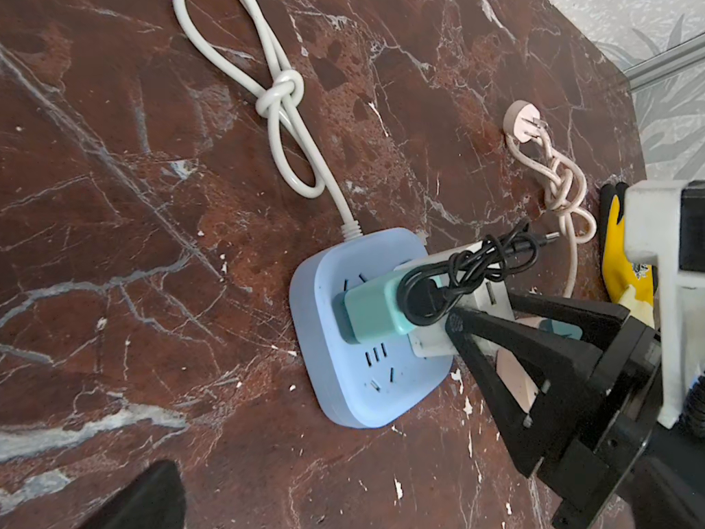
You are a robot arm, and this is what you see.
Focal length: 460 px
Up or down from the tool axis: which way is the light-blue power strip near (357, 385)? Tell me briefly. It's down.
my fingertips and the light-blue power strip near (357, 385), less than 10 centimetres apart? no
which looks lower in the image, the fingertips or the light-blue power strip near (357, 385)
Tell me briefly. The fingertips are lower in the image.
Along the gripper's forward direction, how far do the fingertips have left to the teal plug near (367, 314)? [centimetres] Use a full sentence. The fingertips would draw level with the teal plug near (367, 314) after a forward move of 13.2 centimetres.
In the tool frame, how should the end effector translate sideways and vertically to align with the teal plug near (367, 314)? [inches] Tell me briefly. Shift 0.8 inches to the left and 2.3 inches down.
